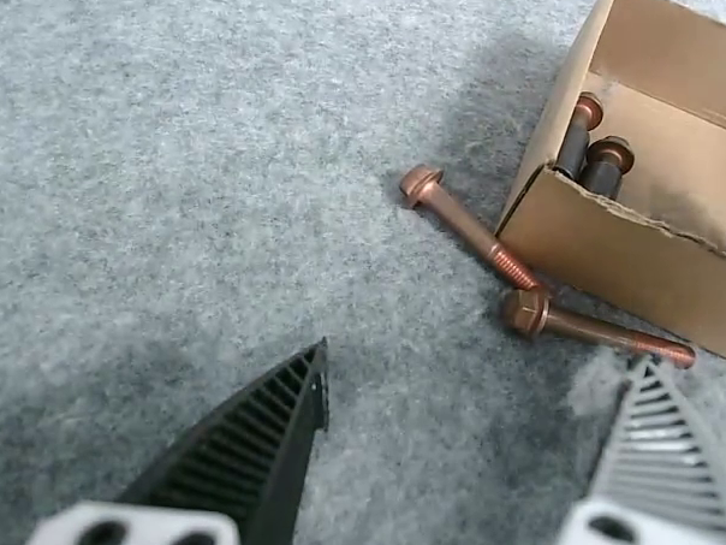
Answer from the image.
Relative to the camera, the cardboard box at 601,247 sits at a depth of 0.19 m.
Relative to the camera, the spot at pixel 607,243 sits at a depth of 0.19 m.
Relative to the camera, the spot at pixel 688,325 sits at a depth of 0.20 m.
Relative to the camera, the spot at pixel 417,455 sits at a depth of 0.17 m.
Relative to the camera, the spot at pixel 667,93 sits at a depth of 0.30 m.
